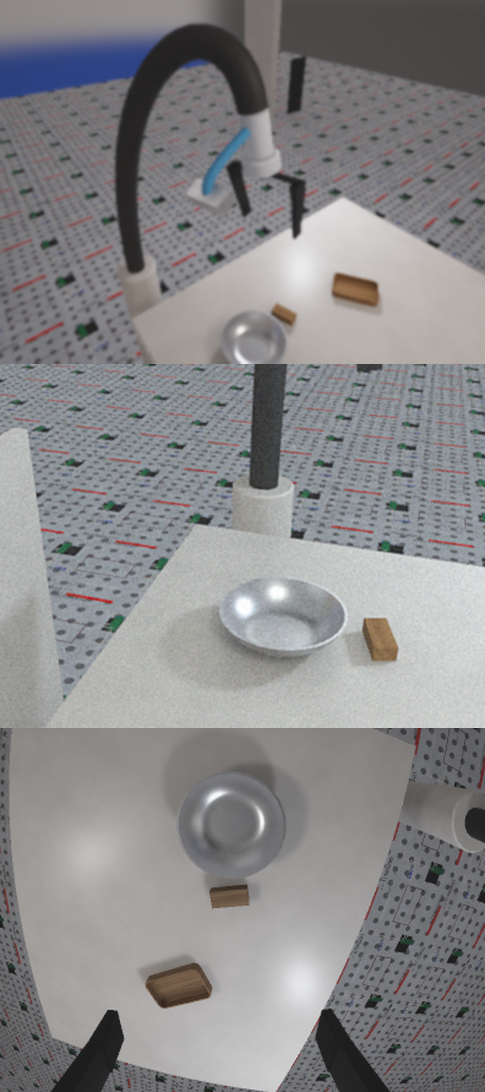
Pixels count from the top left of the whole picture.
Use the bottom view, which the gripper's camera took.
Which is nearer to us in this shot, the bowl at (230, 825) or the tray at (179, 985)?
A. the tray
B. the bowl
B
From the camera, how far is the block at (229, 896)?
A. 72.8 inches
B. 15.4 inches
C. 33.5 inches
B
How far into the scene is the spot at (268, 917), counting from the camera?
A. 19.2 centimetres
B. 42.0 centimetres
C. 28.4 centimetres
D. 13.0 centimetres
B
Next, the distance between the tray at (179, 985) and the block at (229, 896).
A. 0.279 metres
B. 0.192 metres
B
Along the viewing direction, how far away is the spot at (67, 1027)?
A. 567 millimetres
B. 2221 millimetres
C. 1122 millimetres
A
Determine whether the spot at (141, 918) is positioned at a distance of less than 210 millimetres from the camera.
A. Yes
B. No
B
